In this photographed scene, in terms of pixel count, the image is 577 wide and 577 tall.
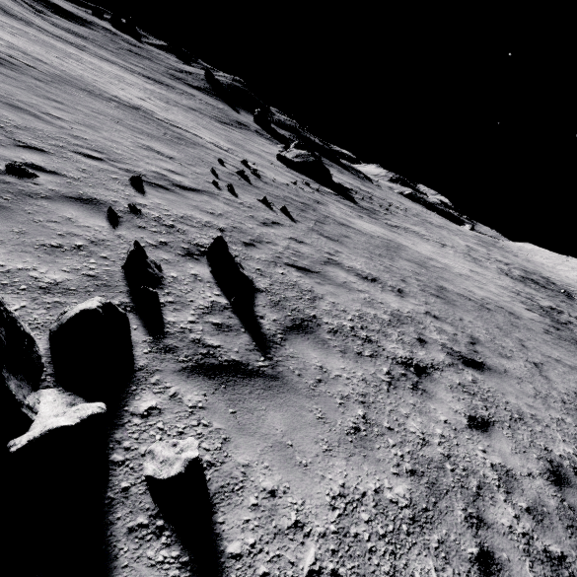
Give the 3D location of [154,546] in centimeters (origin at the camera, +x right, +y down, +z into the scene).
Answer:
(-78, 150, 184)

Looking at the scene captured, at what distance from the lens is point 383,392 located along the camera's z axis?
4.36 metres

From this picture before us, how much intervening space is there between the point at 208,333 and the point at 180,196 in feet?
16.3

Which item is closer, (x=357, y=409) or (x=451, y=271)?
(x=357, y=409)

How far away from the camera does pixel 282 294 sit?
5.50m

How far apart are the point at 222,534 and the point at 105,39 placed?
83.7 m

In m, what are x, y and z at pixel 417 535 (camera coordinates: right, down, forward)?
(1.09, 2.08, 2.76)

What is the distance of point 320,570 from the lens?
7.10 ft

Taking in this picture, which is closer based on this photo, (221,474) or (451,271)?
(221,474)

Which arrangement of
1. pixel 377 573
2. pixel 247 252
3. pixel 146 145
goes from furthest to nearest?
pixel 146 145
pixel 247 252
pixel 377 573

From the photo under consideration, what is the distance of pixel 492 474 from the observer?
12.9 feet

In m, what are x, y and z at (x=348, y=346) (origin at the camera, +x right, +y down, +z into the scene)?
(0.93, 0.90, 5.00)

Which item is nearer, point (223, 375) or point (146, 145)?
point (223, 375)

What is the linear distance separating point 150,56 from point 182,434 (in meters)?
90.5

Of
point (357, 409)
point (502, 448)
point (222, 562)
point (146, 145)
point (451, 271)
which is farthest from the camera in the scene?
point (451, 271)

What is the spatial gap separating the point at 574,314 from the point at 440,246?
33.9 feet

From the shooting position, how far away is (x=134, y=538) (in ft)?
6.01

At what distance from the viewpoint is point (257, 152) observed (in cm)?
2883

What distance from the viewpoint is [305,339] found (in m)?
4.58

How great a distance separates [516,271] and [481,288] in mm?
23782

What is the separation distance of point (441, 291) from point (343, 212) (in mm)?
8756

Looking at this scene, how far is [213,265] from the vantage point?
4.99m

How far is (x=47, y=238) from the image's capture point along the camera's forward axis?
3803 mm
